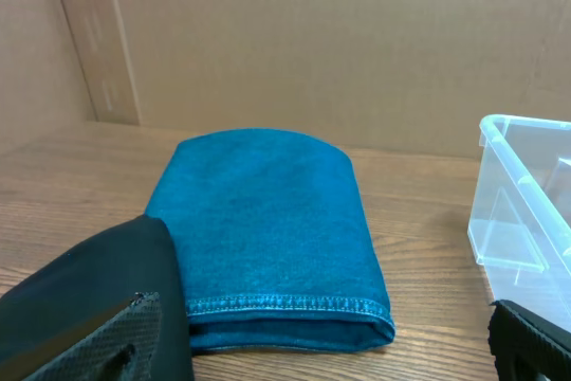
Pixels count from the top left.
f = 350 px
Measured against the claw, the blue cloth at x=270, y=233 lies left.
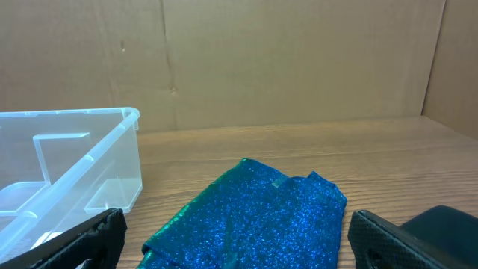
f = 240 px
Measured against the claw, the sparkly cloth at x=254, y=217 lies right.
